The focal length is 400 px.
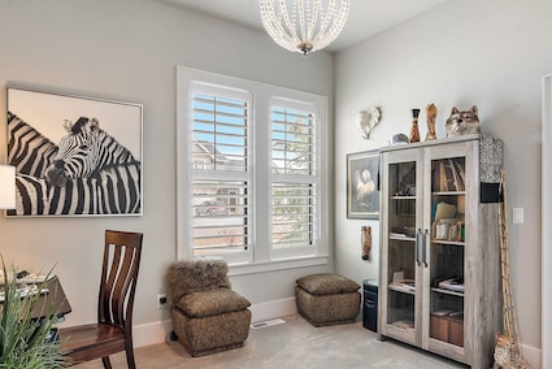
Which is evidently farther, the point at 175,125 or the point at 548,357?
the point at 175,125

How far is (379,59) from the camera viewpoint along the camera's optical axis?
4282 millimetres

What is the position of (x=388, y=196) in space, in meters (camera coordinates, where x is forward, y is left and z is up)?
(3.64, -1.04, -0.12)

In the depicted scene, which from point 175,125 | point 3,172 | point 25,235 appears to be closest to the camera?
point 3,172

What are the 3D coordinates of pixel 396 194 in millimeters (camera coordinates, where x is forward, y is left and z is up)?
(3591, -1094, -91)

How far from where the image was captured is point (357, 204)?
4453mm

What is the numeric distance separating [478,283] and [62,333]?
113 inches

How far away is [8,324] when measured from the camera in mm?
1334

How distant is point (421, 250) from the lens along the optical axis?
10.8 ft

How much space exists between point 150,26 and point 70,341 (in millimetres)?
2648

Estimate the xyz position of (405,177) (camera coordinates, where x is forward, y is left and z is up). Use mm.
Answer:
(3499, -1146, 60)

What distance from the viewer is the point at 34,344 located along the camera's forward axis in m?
1.37

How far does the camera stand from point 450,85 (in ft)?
11.7

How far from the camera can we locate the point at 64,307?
2.13 meters

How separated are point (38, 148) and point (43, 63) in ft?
2.19

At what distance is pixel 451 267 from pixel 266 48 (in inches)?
112

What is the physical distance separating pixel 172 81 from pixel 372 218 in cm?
244

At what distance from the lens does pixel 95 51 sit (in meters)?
3.43

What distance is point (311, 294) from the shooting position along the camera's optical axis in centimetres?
405

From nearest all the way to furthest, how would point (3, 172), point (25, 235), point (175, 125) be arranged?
1. point (3, 172)
2. point (25, 235)
3. point (175, 125)

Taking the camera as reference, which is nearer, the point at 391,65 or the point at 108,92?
the point at 108,92

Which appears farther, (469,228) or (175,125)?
(175,125)

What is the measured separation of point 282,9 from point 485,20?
198cm
